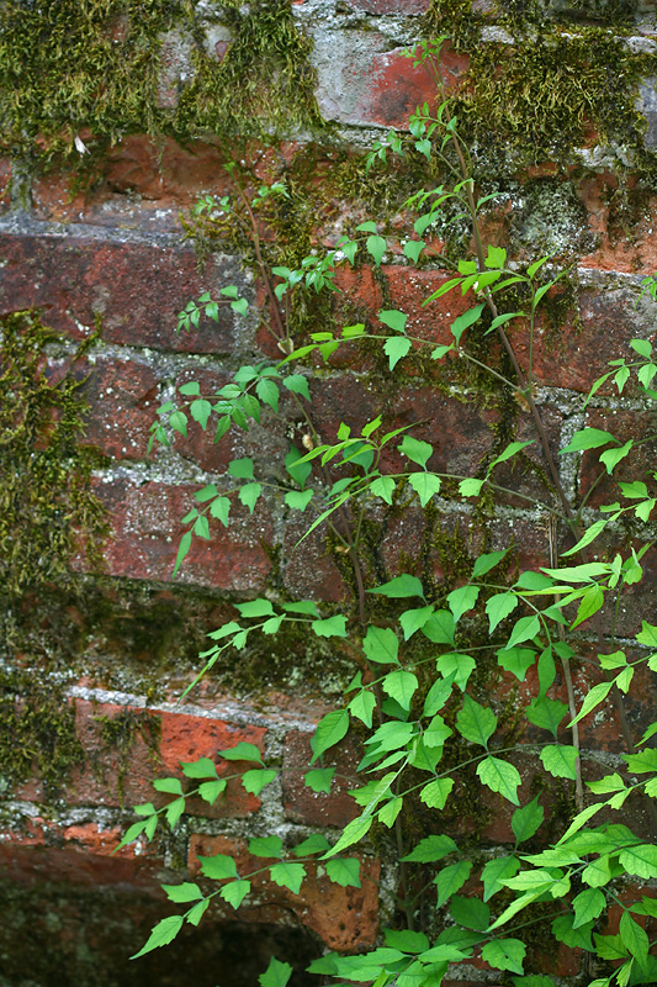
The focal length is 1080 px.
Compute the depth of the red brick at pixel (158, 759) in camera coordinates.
1.20 m
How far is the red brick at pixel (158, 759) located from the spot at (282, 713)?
0.15 m
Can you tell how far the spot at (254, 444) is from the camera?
1.20 m
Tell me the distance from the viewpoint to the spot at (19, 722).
1.22 m
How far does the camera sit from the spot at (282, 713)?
1.20 m
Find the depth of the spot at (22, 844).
1.22 m
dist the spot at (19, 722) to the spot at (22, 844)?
0.14 m
